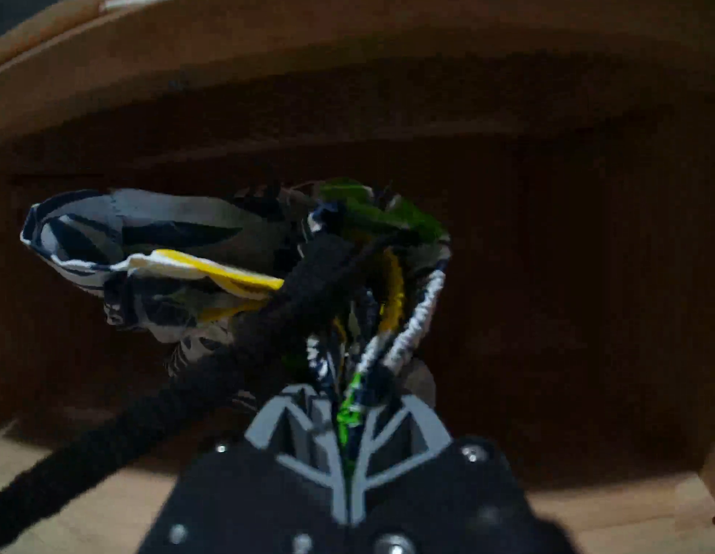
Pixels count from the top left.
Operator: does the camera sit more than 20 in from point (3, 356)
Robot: no
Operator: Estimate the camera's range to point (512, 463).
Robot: about 5.7 in
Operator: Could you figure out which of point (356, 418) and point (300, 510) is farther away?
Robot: point (356, 418)
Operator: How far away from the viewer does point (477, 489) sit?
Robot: about 2.5 in
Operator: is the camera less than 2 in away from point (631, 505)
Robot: no
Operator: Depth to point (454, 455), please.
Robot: about 2.8 in
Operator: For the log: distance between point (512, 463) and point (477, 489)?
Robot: about 4.0 in
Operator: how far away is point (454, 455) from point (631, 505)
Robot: about 4.2 in
